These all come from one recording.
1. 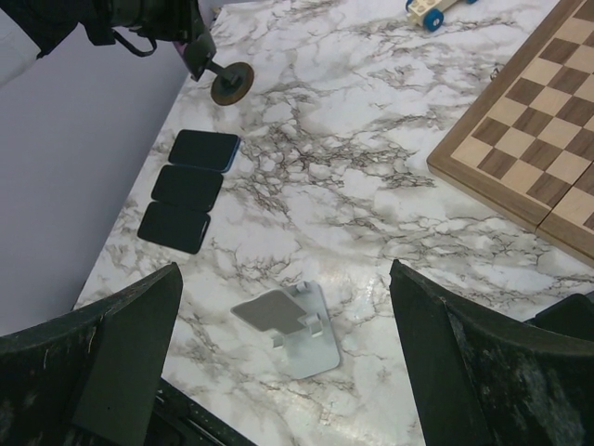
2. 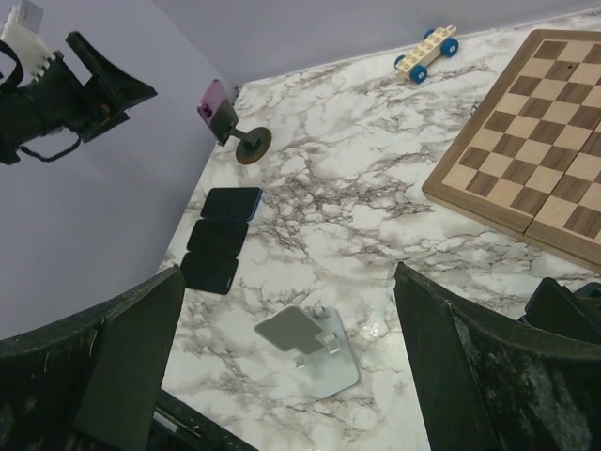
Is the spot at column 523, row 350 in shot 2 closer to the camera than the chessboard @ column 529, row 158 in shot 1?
Yes

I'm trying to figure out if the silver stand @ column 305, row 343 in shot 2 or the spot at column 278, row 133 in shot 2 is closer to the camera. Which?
silver stand @ column 305, row 343 in shot 2

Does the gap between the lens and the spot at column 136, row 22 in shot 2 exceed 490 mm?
Yes

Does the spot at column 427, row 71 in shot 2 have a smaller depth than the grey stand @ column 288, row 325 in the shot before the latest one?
No

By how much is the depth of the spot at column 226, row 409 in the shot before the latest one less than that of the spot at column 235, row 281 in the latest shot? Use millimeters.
177

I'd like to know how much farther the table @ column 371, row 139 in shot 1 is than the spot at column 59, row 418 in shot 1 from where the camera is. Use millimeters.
439

